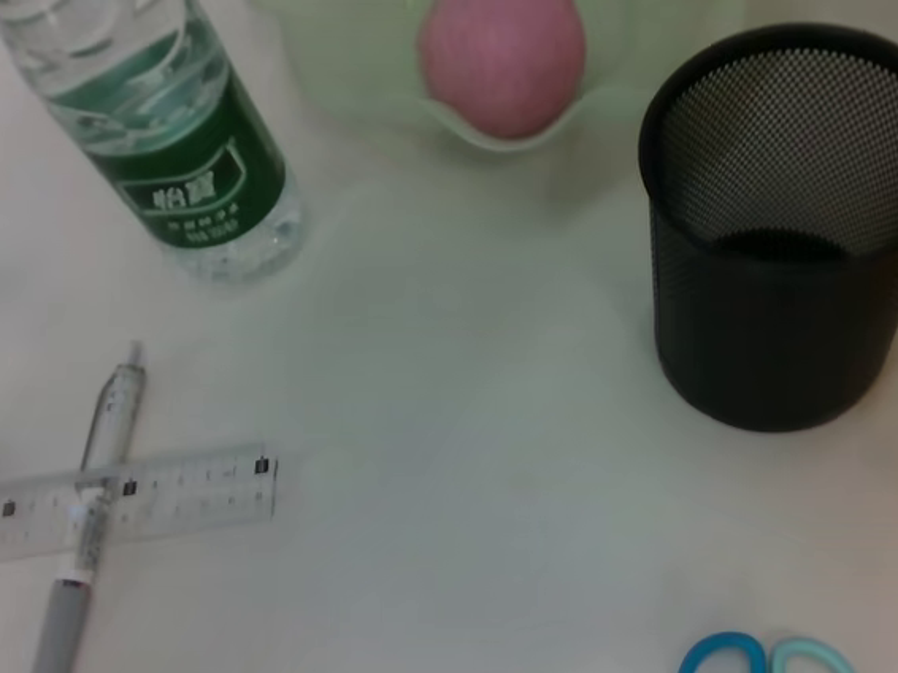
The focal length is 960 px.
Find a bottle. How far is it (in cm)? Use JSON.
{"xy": [159, 127], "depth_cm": 30.7}
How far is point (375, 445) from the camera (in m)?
0.344
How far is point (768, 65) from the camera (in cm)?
27.4
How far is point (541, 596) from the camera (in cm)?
31.1
